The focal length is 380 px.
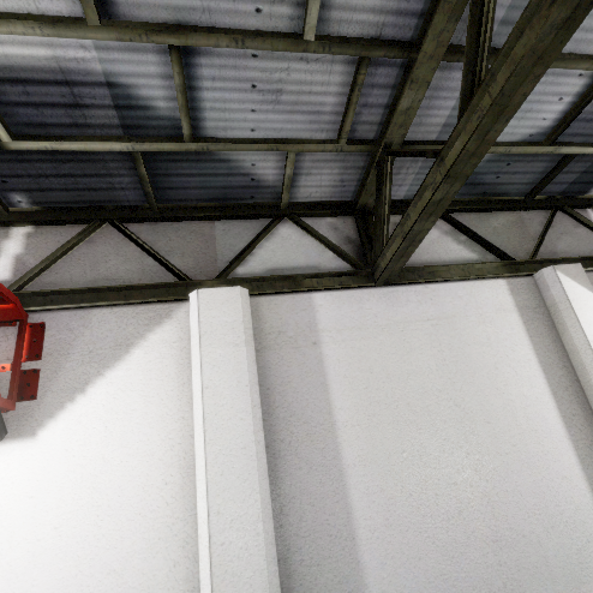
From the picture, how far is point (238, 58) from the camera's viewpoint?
9.77 ft

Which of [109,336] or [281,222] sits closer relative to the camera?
[109,336]

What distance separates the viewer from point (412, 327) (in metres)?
4.05

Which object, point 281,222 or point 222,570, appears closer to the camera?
point 222,570

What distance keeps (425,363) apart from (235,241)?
2416 millimetres

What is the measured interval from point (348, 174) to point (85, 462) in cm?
370

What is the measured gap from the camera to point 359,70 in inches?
122

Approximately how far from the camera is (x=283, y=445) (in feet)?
11.1

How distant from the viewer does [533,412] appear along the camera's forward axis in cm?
379

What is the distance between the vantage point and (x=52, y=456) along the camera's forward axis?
10.3ft

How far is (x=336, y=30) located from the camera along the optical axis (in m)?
2.89

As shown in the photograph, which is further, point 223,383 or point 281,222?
point 281,222

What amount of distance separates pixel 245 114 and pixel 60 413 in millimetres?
2997

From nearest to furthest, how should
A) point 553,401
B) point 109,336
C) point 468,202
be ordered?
point 109,336 → point 553,401 → point 468,202

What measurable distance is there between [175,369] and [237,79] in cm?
251

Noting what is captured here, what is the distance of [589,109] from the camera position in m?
3.88

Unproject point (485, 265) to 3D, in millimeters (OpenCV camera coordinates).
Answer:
(2269, -363, 4513)

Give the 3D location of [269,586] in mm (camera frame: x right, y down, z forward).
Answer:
(-190, 2093, 2723)

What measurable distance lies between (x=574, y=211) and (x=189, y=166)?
16.4 feet

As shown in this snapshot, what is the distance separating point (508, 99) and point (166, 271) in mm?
3279

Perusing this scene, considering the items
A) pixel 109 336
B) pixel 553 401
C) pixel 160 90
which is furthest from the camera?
pixel 553 401

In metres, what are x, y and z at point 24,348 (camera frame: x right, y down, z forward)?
(-2.39, 0.47, 3.48)

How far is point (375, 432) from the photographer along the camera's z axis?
3.51 meters
